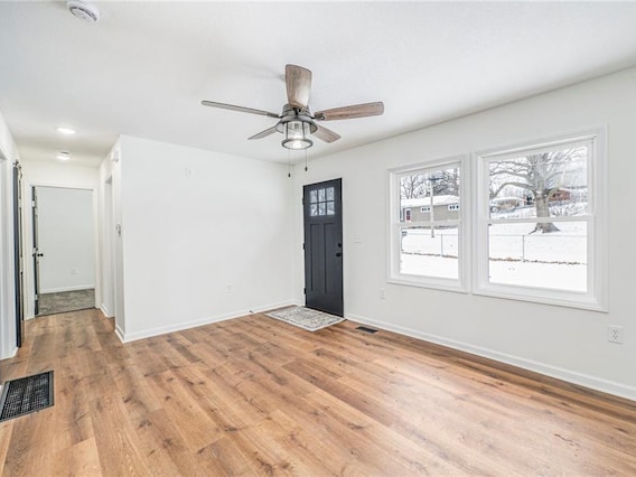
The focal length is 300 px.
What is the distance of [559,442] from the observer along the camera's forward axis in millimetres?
1775

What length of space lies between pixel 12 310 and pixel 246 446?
3393 mm

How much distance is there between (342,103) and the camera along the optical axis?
2788 mm

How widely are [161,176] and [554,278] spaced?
4.56 m

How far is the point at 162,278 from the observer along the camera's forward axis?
4.07 meters

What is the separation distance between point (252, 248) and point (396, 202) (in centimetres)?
240

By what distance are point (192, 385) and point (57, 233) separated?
6.64 metres

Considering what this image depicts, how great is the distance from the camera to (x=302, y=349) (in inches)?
133

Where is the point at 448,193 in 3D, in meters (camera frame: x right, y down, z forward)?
(1.52, -0.52, 3.45)

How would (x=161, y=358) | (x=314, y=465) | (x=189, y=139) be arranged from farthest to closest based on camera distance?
1. (x=189, y=139)
2. (x=161, y=358)
3. (x=314, y=465)

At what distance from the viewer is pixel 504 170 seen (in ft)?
9.74

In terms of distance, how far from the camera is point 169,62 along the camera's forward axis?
7.20 feet

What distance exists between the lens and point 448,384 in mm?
2508

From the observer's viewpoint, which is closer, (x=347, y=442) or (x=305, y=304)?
(x=347, y=442)

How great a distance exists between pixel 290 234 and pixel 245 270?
105 centimetres

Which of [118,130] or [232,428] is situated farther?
[118,130]

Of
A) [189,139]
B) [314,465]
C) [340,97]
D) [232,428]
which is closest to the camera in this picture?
[314,465]

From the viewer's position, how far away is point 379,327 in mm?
4042

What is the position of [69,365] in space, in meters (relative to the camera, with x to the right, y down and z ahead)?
(-2.45, 1.26, 3.15)

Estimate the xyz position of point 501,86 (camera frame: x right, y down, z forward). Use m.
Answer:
(1.54, -1.27, 2.49)

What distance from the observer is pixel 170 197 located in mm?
4137

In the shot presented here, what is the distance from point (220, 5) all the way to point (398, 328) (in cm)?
358

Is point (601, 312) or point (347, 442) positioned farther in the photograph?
point (601, 312)
